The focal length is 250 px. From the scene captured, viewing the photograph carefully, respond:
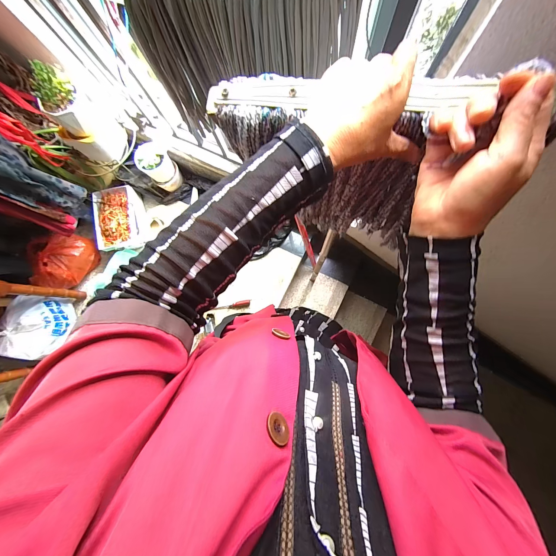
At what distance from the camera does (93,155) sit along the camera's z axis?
979 millimetres

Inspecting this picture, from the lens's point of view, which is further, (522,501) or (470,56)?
(470,56)

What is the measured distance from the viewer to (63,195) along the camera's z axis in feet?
3.029

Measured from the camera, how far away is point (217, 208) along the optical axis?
8.00 inches

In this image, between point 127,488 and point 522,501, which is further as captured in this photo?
point 522,501

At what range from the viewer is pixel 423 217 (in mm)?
226

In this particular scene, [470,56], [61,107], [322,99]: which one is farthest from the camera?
[61,107]

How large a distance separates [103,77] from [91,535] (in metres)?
1.175

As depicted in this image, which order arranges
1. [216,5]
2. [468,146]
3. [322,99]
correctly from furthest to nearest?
1. [216,5]
2. [322,99]
3. [468,146]

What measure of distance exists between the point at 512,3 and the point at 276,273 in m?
0.959

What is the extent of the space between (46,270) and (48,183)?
414 mm

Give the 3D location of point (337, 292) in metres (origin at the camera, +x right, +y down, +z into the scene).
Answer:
(0.301, 0.075, 1.250)

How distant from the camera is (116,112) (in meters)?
0.911

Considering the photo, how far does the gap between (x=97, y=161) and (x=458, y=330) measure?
1288mm

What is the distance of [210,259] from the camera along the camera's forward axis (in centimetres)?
20.7

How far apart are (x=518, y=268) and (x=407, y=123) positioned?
193.4 cm

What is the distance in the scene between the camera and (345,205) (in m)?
0.376

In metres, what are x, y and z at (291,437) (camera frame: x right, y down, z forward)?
(0.009, 0.108, 0.165)

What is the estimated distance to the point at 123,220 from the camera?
3.657 ft

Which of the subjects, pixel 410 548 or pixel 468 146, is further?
pixel 468 146

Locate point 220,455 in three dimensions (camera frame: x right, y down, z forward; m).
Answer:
(-0.032, 0.100, 0.138)

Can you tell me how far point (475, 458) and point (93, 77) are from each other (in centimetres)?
126.6

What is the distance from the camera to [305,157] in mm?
204
